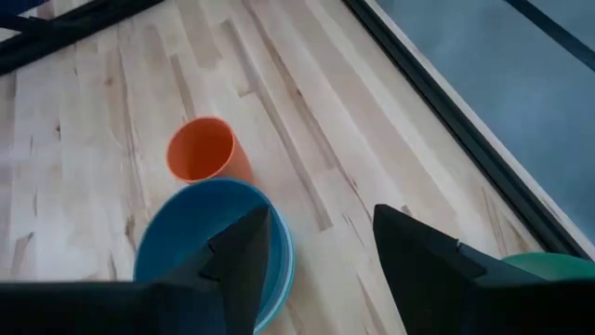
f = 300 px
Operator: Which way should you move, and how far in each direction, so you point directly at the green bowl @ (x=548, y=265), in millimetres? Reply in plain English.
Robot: Aiming the tool tip at the green bowl @ (x=548, y=265) without moving forward requires 210 mm right and 117 mm down.
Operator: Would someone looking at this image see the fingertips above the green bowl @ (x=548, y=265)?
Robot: Yes.
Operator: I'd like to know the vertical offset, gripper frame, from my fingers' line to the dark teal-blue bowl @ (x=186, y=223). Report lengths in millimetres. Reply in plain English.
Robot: The vertical component of the dark teal-blue bowl @ (x=186, y=223)'s offset from the gripper axis, in the wrist image, is 110 mm down.
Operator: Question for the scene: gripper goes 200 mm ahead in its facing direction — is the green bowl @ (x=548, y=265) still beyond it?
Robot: No.
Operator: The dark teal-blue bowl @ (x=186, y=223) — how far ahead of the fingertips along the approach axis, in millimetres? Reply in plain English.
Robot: Measured along the approach axis, the fingertips are short of the dark teal-blue bowl @ (x=186, y=223) by 180 mm.
